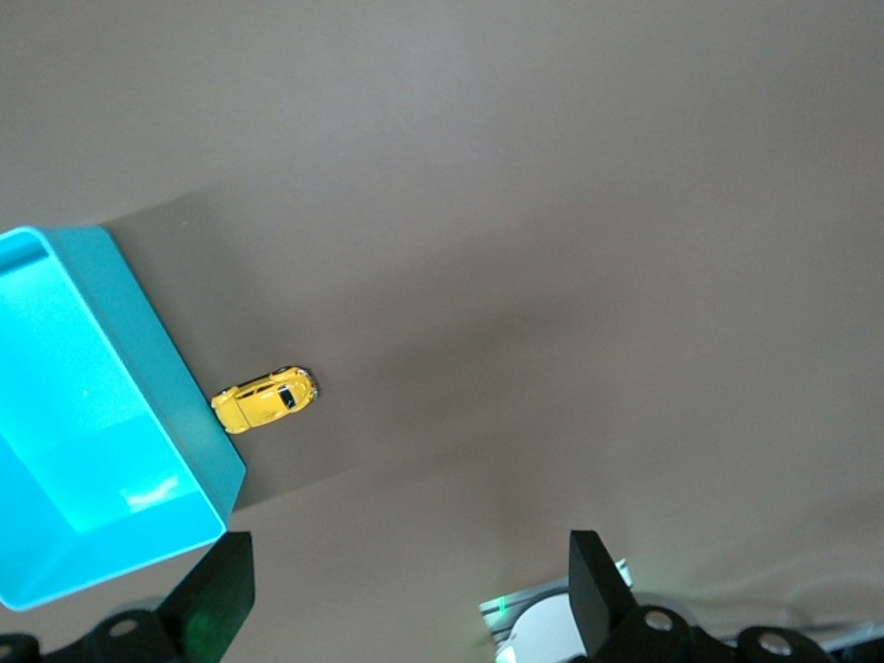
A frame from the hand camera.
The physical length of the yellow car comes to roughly 11 cm.
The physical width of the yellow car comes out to 5 cm.
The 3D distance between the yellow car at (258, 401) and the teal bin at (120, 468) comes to 20 cm.
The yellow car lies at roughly 55 cm from the camera.
